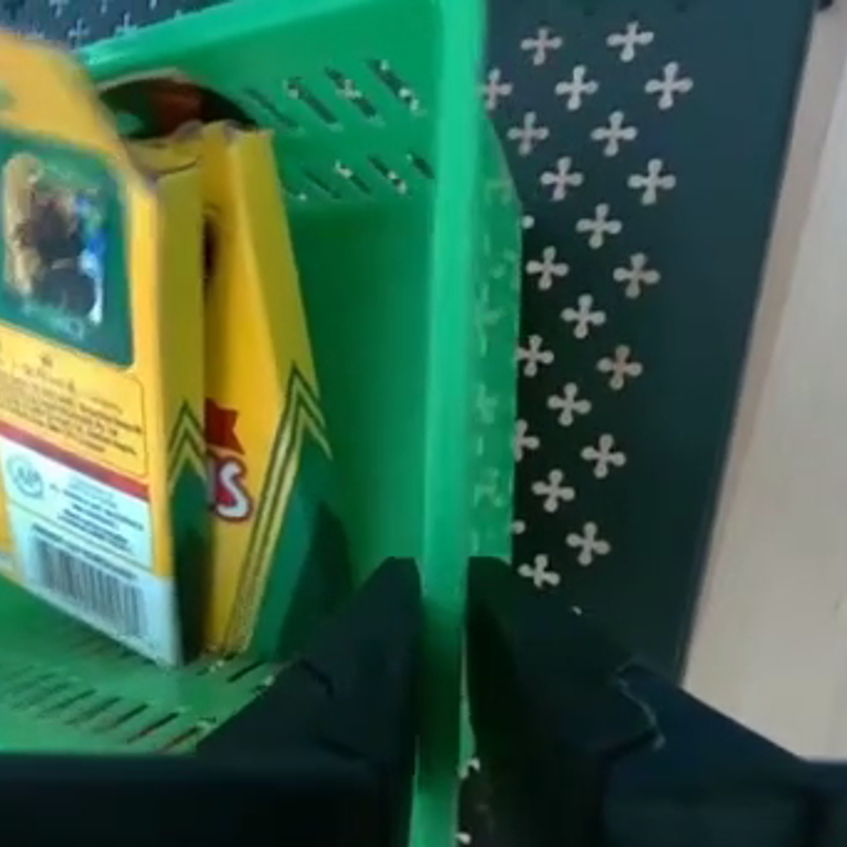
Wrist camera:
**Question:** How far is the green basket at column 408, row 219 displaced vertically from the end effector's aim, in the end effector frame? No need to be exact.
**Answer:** Nudge it 0.04 m up.

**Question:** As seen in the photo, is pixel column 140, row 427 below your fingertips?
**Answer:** No.

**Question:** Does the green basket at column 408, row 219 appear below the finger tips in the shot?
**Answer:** No.

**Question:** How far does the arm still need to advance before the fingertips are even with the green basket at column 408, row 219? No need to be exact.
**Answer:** 0.07 m in the pointing direction.

